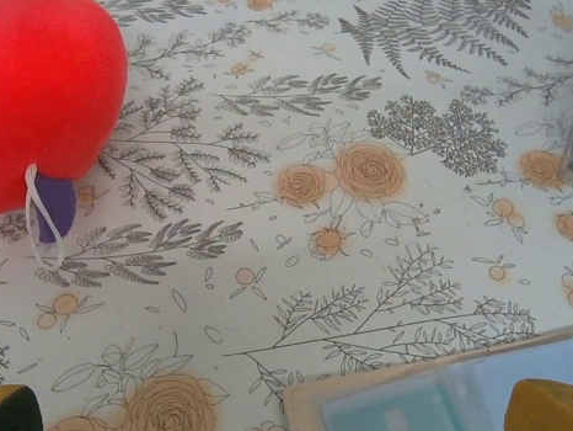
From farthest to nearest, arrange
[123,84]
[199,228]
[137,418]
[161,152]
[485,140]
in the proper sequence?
[485,140]
[161,152]
[199,228]
[123,84]
[137,418]

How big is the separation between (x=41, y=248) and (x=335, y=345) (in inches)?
6.27

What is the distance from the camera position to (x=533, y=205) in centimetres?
28.4

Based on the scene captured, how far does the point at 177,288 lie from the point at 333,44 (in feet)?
0.666

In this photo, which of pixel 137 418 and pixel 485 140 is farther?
pixel 485 140

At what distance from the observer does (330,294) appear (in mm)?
246

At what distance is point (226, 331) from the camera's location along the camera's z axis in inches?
9.15

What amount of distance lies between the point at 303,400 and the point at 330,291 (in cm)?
5.7

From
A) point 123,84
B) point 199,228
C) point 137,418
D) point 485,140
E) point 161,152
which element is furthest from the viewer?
point 485,140

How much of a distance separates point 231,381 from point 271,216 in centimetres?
9.0

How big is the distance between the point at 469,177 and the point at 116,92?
0.662 feet

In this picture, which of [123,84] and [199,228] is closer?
[123,84]

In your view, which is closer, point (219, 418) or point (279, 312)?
point (219, 418)

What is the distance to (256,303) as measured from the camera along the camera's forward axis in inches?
9.47

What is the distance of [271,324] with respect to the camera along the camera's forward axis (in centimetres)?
23.6

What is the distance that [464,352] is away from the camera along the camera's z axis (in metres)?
0.237

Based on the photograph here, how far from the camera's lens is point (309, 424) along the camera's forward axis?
210mm

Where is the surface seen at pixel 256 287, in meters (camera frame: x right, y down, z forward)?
(-0.015, 0.037, 0.245)

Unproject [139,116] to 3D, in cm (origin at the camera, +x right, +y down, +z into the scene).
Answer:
(-9.0, -6.1, 29.5)

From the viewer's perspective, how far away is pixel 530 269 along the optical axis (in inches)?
10.36

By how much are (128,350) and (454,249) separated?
0.176m

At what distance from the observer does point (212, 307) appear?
0.780ft

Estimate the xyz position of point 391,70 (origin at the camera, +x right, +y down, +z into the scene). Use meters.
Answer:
(0.070, -0.097, 0.331)
